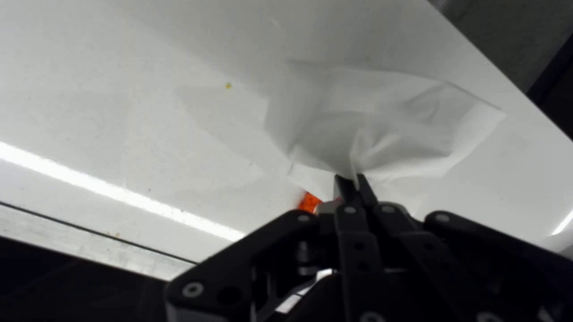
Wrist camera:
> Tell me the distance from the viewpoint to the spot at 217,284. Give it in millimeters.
88 mm
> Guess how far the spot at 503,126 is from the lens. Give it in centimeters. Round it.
23 cm
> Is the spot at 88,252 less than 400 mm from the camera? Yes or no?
yes
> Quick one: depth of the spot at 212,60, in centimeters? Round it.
17 cm
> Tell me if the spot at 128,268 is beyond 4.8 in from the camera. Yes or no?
yes
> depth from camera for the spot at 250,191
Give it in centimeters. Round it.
20 cm
